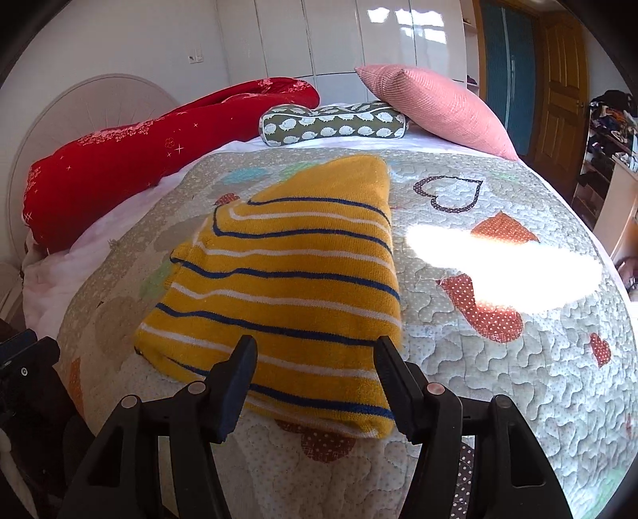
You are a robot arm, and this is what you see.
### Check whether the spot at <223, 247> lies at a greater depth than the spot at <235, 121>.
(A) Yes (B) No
B

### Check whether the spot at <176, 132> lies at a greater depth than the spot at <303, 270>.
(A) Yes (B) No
A

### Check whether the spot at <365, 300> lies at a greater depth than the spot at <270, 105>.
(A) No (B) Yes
A

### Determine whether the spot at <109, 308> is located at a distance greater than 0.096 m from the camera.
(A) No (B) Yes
B

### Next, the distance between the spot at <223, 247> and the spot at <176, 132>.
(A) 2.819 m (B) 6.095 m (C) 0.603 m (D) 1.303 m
C

